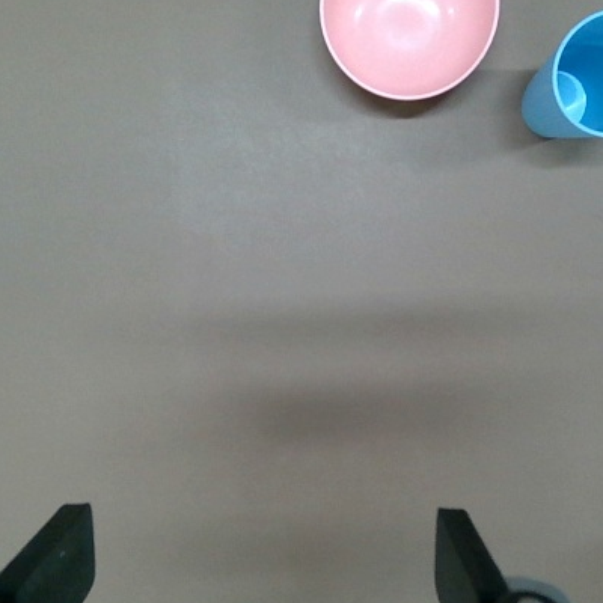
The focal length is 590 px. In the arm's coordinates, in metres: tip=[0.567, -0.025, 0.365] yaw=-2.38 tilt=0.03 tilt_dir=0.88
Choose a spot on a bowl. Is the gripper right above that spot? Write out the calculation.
Bowl: pixel (410, 11)
Where the gripper would land: (305, 326)
Error right in the image ≈ 0.089 m
Error up in the image ≈ 0.261 m
Image right, in the arm's axes = (cos(yaw), sin(yaw)) = (cos(-2.38), sin(-2.38)) = (-0.724, -0.690)
Image up, in the arm's axes = (-sin(yaw), cos(yaw)) = (0.690, -0.724)
Move = error right × image right + error up × image up = 0.089 × (-0.724, -0.690) + 0.261 × (0.690, -0.724) = (0.116, -0.250) m
New position = tip + move = (0.567, -0.025) + (0.116, -0.250) = (0.683, -0.275) m
Length of the move = √(0.116² + (-0.250)²) = 0.276 m
Lined up (within 0.02 m)? 0.276 ≥ 0.02, so no
